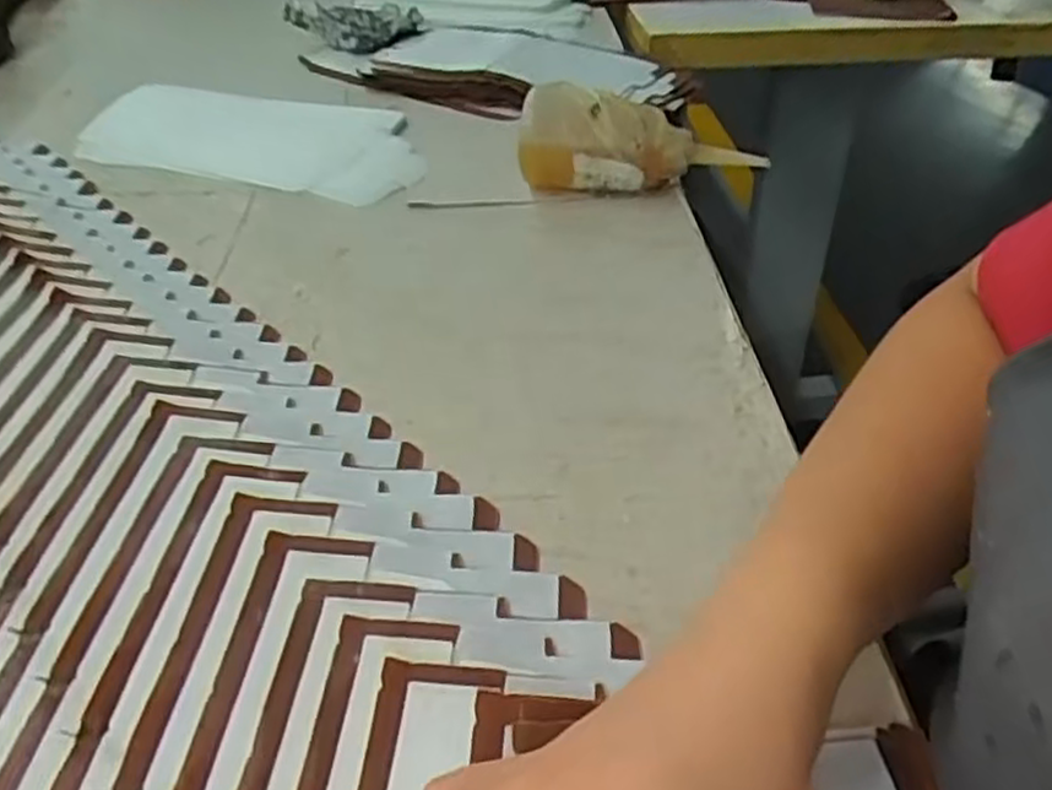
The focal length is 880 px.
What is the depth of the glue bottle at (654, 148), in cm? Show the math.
Endpoints: (519, 158), (768, 159)
True span ≈ 16.6 cm
Span in the image = √((768 − 519)² + (159 − 158)²) = 249 px
Distance from the camera = focal length × true span / span in the image = 880 × 16.6 / 249 = 58.7 cm
